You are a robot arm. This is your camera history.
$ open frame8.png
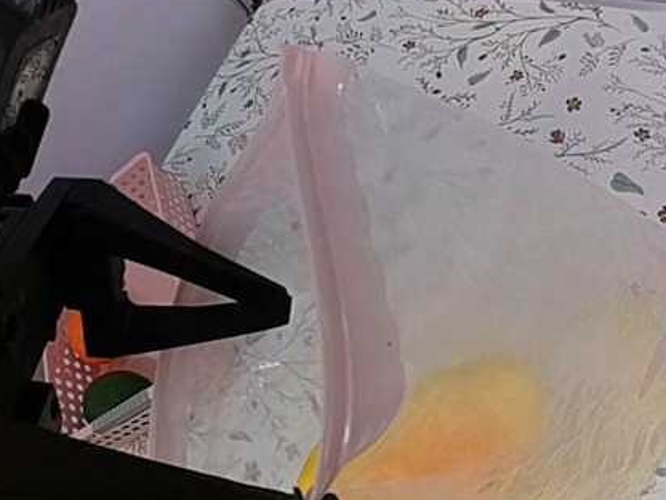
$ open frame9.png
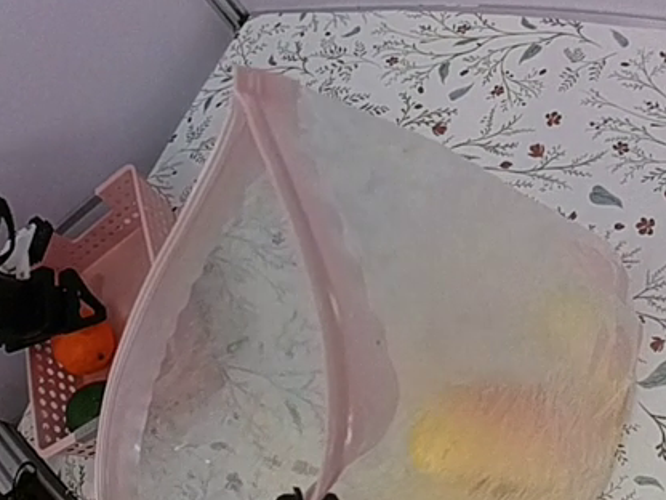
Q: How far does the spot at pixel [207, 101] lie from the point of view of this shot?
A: 0.74 m
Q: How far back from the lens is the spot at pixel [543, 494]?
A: 0.30 m
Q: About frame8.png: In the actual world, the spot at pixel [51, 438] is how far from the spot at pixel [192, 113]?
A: 0.70 m
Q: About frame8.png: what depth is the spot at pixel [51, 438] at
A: 0.09 m
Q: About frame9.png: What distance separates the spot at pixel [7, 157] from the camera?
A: 0.60 m
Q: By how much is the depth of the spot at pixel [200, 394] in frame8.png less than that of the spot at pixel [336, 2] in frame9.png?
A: 0.20 m
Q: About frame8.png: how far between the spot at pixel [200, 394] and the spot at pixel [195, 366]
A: 0.04 m
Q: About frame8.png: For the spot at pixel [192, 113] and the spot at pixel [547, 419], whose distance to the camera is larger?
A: the spot at pixel [192, 113]
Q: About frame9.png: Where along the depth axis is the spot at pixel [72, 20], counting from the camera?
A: 0.62 m
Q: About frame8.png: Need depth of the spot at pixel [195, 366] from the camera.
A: 0.49 m
